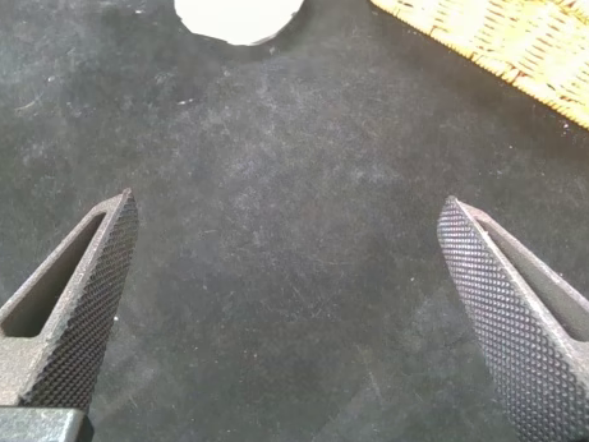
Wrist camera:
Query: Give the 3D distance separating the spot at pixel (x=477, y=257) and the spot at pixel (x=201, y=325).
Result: I get 165 millimetres.
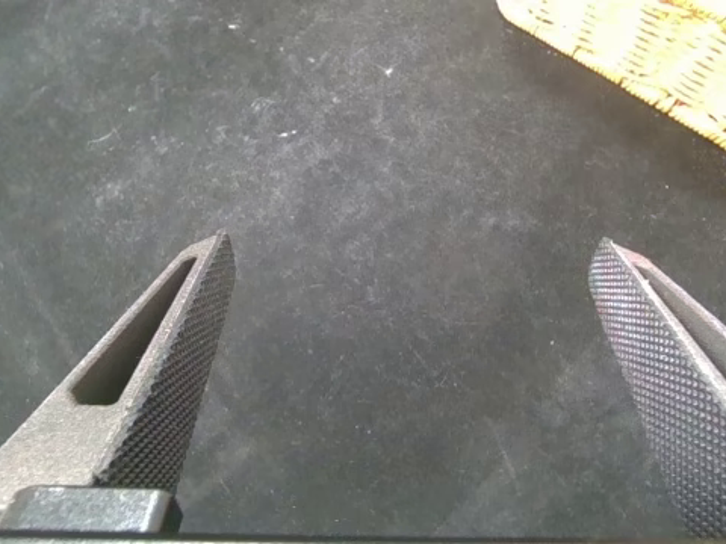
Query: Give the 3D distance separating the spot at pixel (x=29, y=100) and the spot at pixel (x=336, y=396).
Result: I get 297 millimetres.
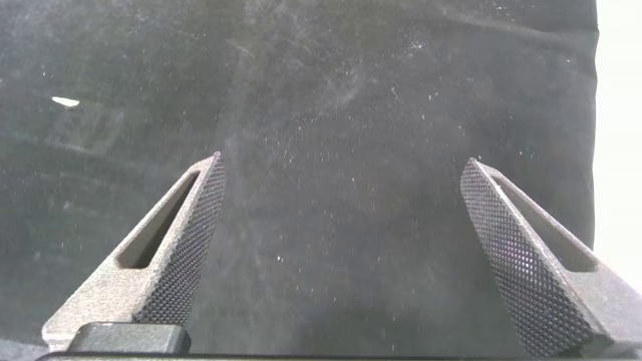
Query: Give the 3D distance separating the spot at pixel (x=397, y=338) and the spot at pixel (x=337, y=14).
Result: I get 302 millimetres.
